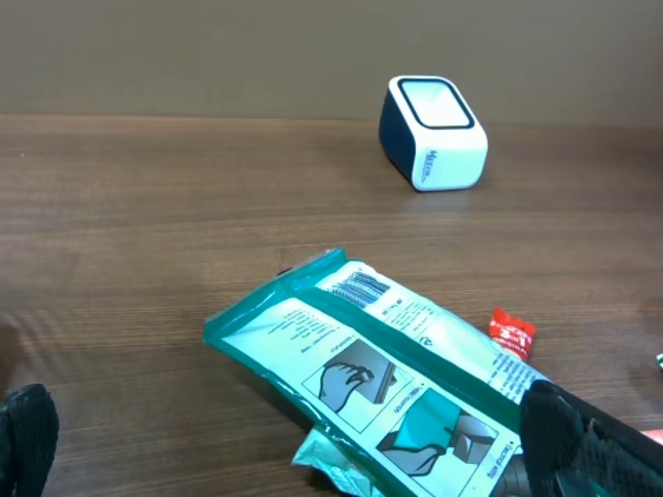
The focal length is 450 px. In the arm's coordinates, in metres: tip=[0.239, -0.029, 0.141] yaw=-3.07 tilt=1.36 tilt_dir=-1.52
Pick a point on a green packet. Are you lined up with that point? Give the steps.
Green packet: at (406, 387)
Where the gripper would land, going straight down: below the picture
Offset right in the picture ≈ 0.072 m
Offset up in the picture ≈ 0.087 m
Picture right, in the arm's axes = (cos(yaw), sin(yaw)) = (cos(-3.07), sin(-3.07)) = (-0.997, -0.072)
Picture up, in the arm's axes = (-sin(yaw), cos(yaw)) = (0.072, -0.997)
Move = offset right × picture right + offset up × picture up = 0.072 × (-0.997, -0.072) + 0.087 × (0.072, -0.997) = (-0.066, -0.092) m
Target = tip + move = (0.239, -0.029) + (-0.066, -0.092) = (0.173, -0.121) m
Distance to move = √((-0.066)² + (-0.092)²) = 0.113 m
Lined up (within 0.02 m)? 0.113 ≥ 0.02, so no
